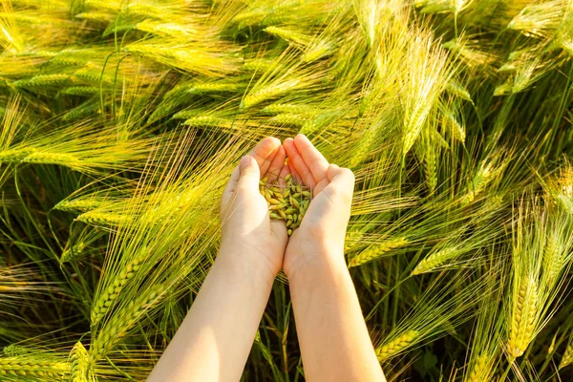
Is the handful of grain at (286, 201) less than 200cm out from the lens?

yes

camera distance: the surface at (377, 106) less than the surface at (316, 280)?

no

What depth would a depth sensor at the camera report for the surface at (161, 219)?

About 80.4cm from the camera.

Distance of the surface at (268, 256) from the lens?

Around 83.6cm.

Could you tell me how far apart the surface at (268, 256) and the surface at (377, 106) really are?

Roughly 21.5cm.

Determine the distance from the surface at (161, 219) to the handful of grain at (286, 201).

My estimate is 14.2cm.

